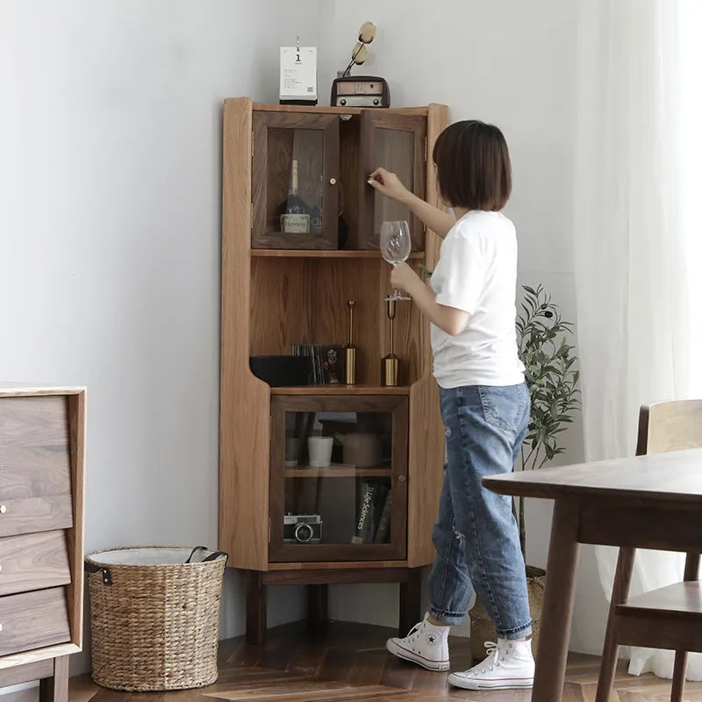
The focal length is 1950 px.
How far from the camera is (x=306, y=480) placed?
20.5 ft

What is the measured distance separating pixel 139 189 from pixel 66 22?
26.0 inches

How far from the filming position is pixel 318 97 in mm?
6981

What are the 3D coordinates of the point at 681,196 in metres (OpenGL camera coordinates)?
(0.95, 0.44, -5.61)

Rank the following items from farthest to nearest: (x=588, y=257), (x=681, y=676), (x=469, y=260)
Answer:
(x=588, y=257) → (x=469, y=260) → (x=681, y=676)

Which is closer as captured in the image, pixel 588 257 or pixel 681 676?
pixel 681 676

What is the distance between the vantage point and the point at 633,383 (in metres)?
5.70

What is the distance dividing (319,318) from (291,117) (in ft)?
3.06

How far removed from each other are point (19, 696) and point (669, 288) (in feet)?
6.99

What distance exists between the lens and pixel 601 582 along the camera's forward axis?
584 cm

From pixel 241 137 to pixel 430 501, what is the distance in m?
1.31

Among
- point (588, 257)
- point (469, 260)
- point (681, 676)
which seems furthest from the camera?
point (588, 257)

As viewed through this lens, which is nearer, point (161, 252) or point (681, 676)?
point (681, 676)

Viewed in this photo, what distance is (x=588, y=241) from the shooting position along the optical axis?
19.6 feet

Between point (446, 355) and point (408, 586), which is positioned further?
point (408, 586)

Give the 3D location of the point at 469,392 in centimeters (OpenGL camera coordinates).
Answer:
(31, -11, -517)

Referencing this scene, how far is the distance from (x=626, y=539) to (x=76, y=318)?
3.26 m

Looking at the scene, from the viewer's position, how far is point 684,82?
5627 millimetres

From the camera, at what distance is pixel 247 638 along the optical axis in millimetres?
6266

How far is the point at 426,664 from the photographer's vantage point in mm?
5682

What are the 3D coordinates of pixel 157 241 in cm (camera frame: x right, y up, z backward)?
(-59, 33, -594)

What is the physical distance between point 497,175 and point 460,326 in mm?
495

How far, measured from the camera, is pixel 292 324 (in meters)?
6.84
